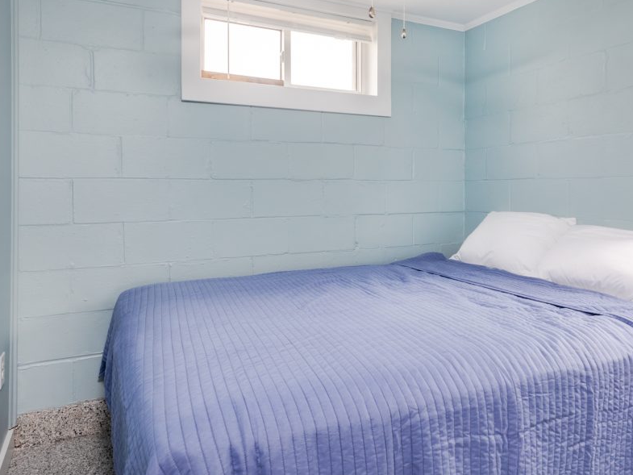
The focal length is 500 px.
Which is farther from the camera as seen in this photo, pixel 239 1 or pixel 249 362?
pixel 239 1

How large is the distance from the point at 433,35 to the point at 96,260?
2444 millimetres

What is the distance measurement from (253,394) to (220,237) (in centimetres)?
173

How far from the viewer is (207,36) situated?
2.89 meters

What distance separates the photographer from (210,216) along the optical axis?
9.14 feet

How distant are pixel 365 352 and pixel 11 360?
1.87 metres

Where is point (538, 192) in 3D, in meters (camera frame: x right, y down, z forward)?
(1.30, -0.26, 2.76)

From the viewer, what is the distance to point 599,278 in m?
1.95

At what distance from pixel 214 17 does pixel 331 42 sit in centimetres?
73

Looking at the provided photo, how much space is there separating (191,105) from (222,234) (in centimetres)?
70

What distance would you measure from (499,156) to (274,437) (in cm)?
255

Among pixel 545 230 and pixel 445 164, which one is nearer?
pixel 545 230

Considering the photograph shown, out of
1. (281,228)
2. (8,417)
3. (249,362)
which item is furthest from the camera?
(281,228)

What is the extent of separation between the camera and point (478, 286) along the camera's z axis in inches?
86.6

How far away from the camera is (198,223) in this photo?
2.77 metres

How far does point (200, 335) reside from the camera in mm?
1621

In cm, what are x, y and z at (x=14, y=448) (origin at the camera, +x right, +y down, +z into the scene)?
(-131, 93, 246)

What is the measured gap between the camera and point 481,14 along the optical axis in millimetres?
3086

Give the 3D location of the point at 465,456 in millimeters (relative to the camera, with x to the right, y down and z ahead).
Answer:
(358, 520, 1165)

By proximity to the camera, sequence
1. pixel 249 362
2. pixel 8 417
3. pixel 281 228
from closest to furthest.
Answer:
pixel 249 362, pixel 8 417, pixel 281 228

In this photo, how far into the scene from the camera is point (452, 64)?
330 cm

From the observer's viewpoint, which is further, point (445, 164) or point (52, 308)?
point (445, 164)

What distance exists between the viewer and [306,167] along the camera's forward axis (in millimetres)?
2951
